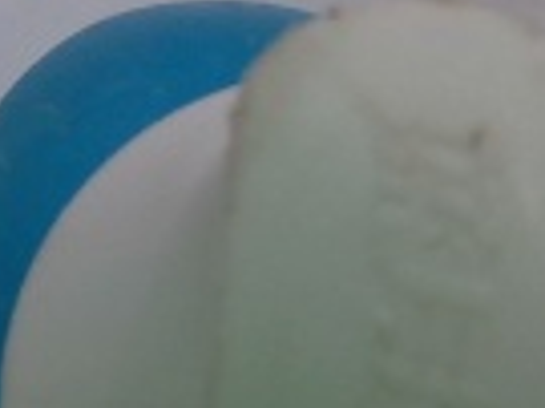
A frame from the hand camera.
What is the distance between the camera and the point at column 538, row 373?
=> 6.2 centimeters.
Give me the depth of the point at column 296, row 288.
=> 5.8 centimeters.
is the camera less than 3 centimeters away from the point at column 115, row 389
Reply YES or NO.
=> NO.
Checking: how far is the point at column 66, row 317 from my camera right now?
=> 6.6 centimeters.
